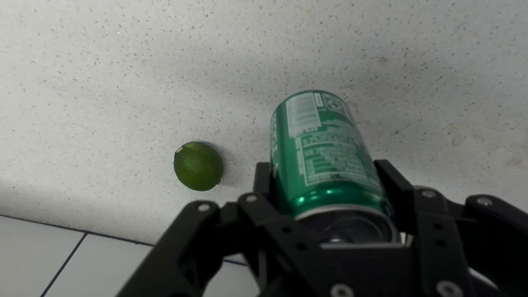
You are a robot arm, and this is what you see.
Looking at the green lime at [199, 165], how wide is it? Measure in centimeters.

6.1 centimeters

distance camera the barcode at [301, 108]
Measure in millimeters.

173 millimeters

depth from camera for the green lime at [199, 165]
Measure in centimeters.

36.5 centimeters

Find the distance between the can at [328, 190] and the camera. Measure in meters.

0.123 meters

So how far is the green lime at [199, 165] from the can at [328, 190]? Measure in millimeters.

265 millimeters

